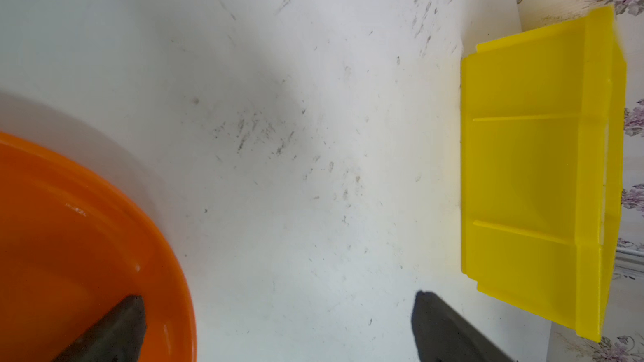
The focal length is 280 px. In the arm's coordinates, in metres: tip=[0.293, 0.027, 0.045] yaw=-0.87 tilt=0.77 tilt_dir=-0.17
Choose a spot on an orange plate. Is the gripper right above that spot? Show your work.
Orange plate: at (24, 245)
Going straight down, the gripper lands at: (226, 271)
Offset right in the picture ≈ -0.067 m
Offset up in the picture ≈ 0.026 m
Picture right, in the arm's axes = (cos(yaw), sin(yaw)) = (cos(-0.87), sin(-0.87)) = (0.645, -0.764)
Picture up, in the arm's axes = (-sin(yaw), cos(yaw)) = (0.764, 0.645)
Move = offset right × picture right + offset up × picture up = -0.067 × (0.645, -0.764) + 0.026 × (0.764, 0.645) = (-0.023, 0.068) m
Goal = tip + move = (0.293, 0.027) + (-0.023, 0.068) = (0.270, 0.095) m
Length of the move = √((-0.023)² + 0.068²) = 0.072 m
Lined up (within 0.02 m)? 0.072 ≥ 0.02, so no
